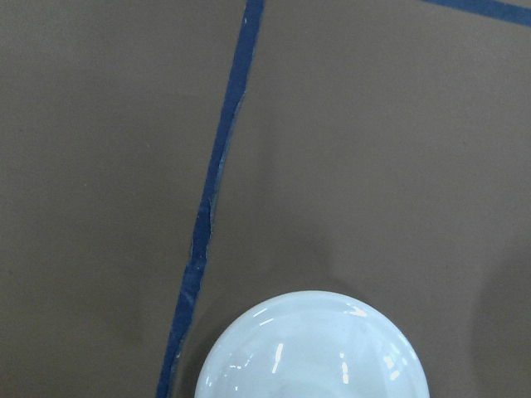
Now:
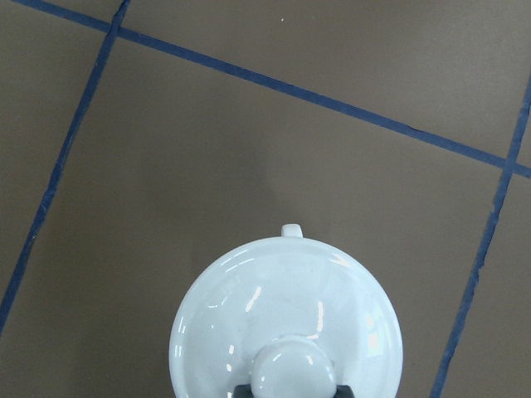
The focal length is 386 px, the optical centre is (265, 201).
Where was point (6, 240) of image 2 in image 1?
[125, 369]
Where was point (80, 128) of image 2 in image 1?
[235, 141]
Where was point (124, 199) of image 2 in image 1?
[335, 263]
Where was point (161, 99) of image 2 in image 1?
[375, 72]
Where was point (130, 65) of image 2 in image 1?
[310, 16]
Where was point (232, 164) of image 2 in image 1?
[518, 175]
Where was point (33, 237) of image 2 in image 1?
[177, 356]
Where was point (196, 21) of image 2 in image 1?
out of view
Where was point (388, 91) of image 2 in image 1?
out of view
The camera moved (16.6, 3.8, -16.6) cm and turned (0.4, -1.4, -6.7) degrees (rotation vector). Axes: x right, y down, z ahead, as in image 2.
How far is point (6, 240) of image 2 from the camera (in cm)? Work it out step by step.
In image 1: (125, 369)
Lens distortion: small
Without the rotation = (125, 369) rotated by (-0.4, 1.4, 6.7) degrees = (117, 354)
Shift in y = 354 − 240 = 114 px
Pixels from centre = 354 − 201 = 153 px
Depth = (focal length × move down − pixels from centre × move ahead) / shift = (386 × 3.8 − 153 × (-16.6)) / 114 = (1466.8 − (-2539.8)) / 114 = 4006.6 / 114 = 35.1 cm
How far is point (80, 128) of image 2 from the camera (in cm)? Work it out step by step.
In image 1: (235, 141)
Lens distortion: small
Without the rotation = (235, 141) rotated by (-0.4, 1.4, 6.7) degrees = (252, 141)
Shift in x = 252 − 80 = 172 px
Pixels from centre = 252 − 265 = -13 px
Depth = (focal length × move right − pixels from centre × move ahead) / shift = (386 × 16.6 − (-13) × (-16.6)) / 172 = (6407.6 − 215.8) / 172 = 6191.8 / 172 = 36.0 cm
